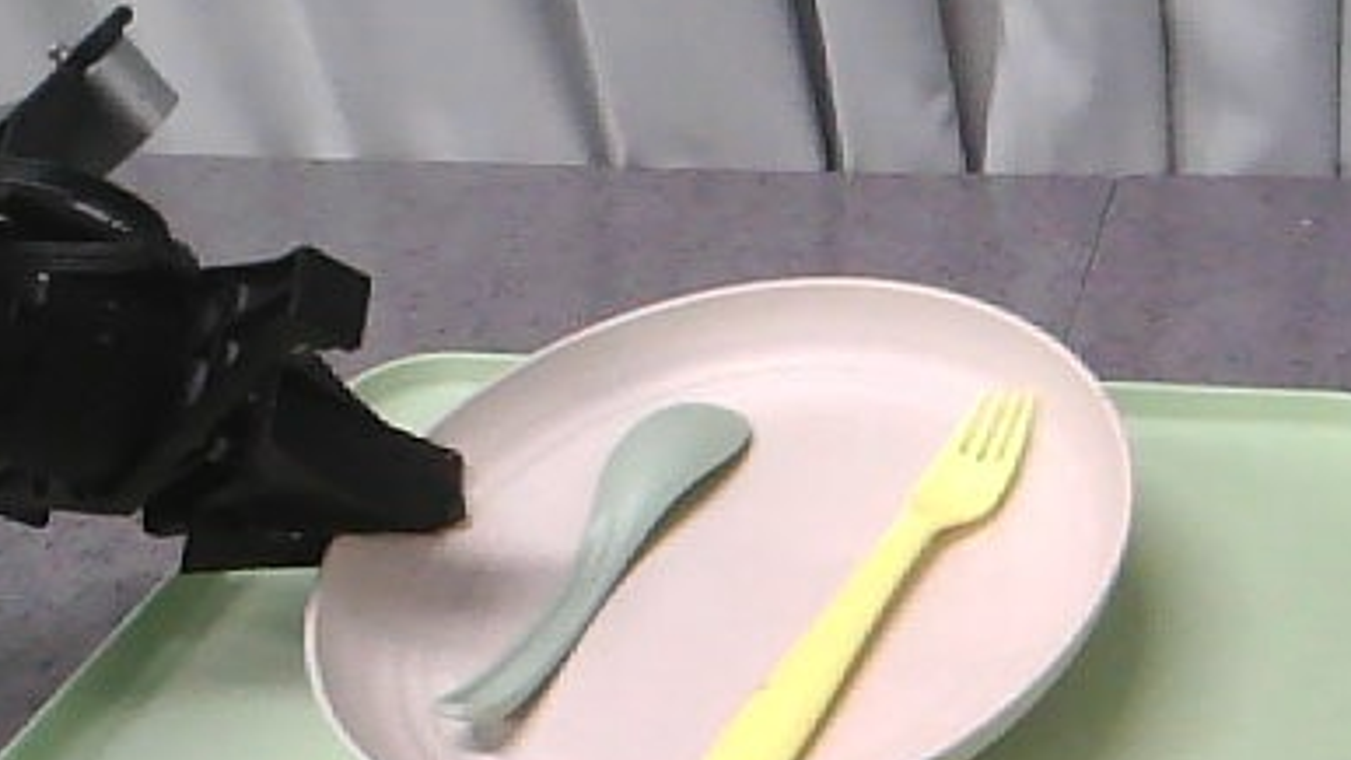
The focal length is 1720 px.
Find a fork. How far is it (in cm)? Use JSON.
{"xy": [761, 747], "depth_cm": 44.7}
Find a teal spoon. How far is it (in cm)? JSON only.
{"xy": [680, 443], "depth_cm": 55.6}
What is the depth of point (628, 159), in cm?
80.4
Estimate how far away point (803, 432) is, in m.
0.560
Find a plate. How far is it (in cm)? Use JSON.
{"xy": [852, 372], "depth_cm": 56.3}
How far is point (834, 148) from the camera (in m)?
0.784
